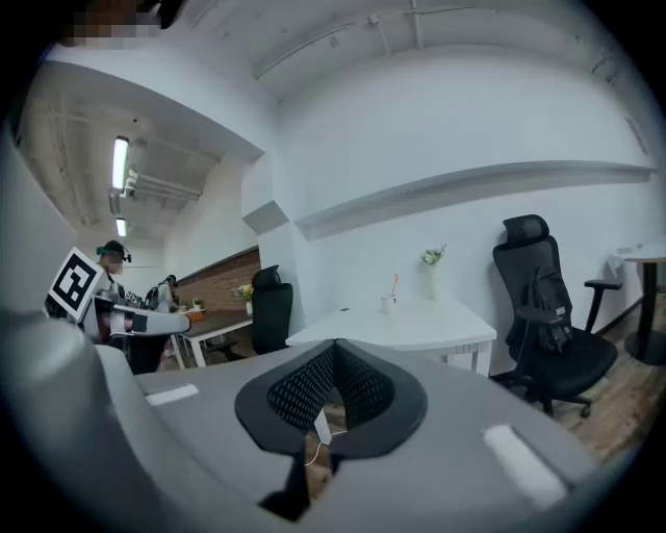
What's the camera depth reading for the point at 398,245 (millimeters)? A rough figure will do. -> about 1008 mm
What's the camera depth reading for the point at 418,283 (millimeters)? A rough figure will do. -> about 950 mm
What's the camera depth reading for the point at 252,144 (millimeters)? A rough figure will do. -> about 1026 mm
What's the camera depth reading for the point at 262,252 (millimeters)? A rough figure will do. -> about 1300 mm
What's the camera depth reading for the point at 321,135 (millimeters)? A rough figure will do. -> about 1080 mm
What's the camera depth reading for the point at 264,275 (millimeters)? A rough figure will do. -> about 1094 mm
